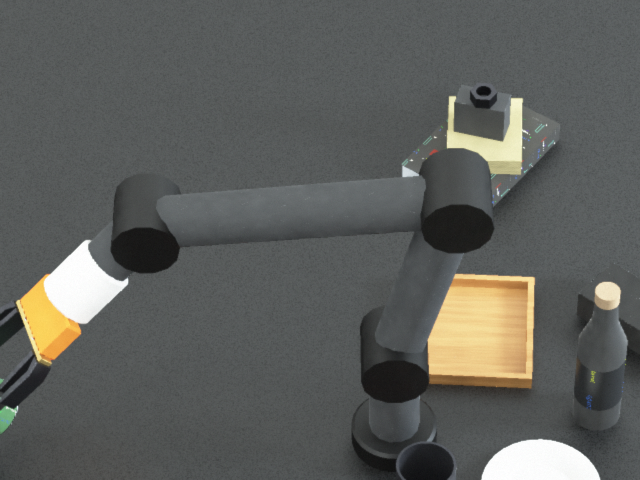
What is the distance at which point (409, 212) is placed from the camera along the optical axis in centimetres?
276.9

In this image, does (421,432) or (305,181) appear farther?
(305,181)

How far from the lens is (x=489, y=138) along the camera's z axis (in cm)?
337.6

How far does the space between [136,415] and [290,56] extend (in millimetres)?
691

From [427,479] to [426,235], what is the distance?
0.411 meters

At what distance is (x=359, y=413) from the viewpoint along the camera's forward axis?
10.118ft

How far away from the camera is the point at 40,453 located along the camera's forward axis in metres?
3.095

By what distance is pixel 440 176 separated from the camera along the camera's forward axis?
2.755 m

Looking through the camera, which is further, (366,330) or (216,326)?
(216,326)

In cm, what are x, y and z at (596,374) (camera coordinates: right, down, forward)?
(33.9, 16.5, 302.2)

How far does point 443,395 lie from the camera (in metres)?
3.146

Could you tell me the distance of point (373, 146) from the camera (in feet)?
11.328

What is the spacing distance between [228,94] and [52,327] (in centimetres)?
68.2

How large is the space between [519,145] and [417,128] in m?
0.175

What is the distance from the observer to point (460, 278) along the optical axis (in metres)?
3.256

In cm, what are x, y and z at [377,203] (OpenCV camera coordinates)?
(6.5, -4.1, 278.3)

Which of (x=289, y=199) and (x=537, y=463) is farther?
(x=537, y=463)
